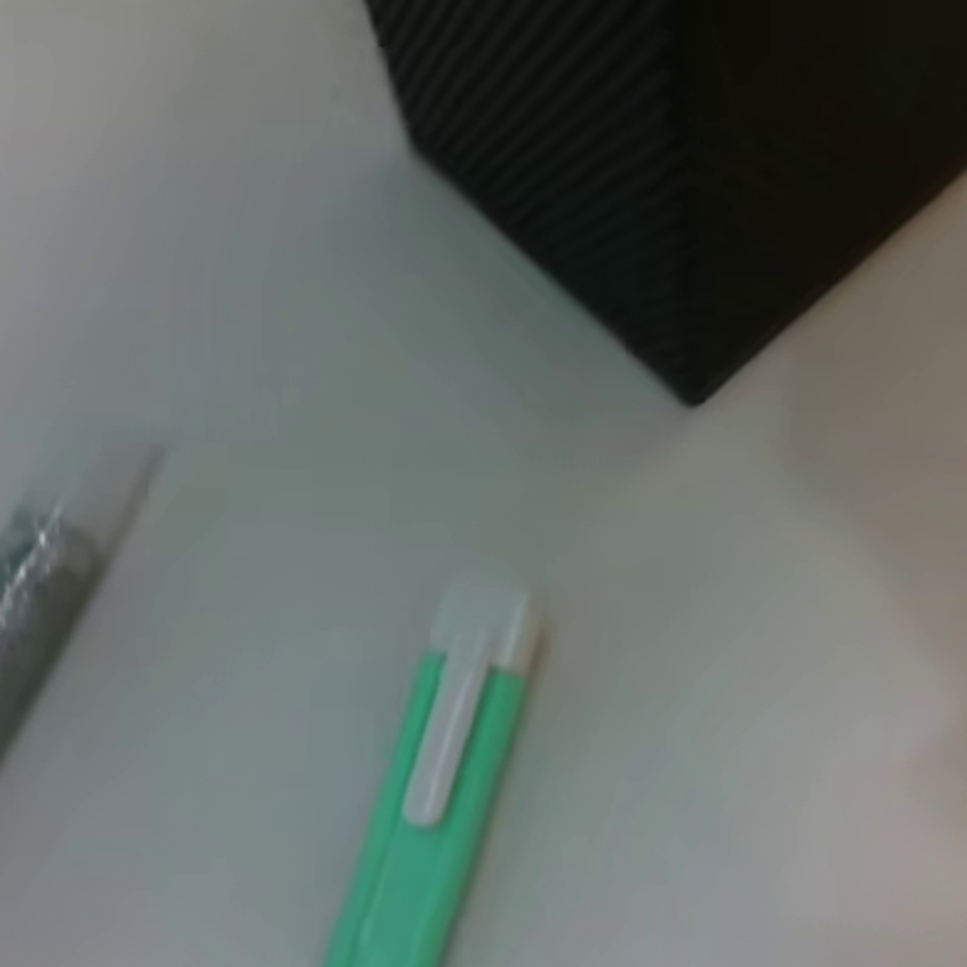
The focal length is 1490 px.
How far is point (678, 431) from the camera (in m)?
0.234
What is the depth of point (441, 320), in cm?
24.6
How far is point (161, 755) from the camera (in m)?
0.227
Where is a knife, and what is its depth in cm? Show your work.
Pixel: (406, 886)
Opposite edges: (356, 861), (462, 895)
Apparent size = sqrt((462 - 356)^2 + (895 - 861)^2) = 111 px
True size: about 1.5 cm
Distance = focal length * true size / apparent size = 1490 * 1.5 / 111 = 20.1 cm
